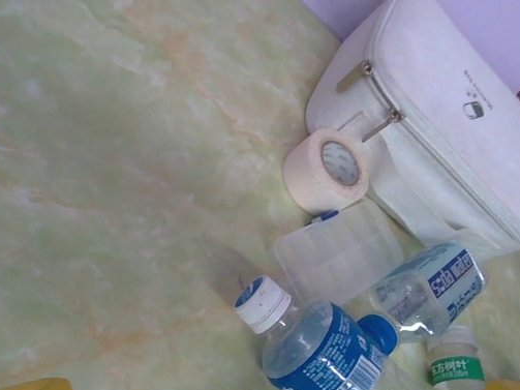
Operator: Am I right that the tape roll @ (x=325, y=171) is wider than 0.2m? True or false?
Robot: false
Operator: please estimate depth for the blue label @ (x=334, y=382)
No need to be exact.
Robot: about 0.23m
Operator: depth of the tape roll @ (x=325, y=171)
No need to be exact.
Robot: about 0.32m
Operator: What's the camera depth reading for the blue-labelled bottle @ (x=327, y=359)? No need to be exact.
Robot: about 0.23m
